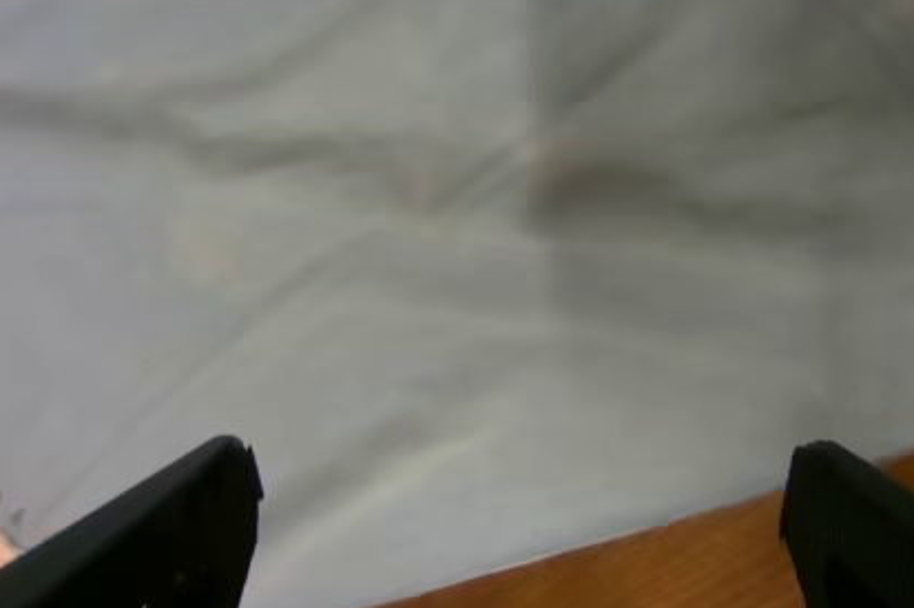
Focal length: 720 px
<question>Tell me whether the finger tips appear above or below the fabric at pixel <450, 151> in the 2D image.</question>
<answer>below</answer>
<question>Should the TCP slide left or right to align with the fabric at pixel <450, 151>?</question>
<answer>left</answer>
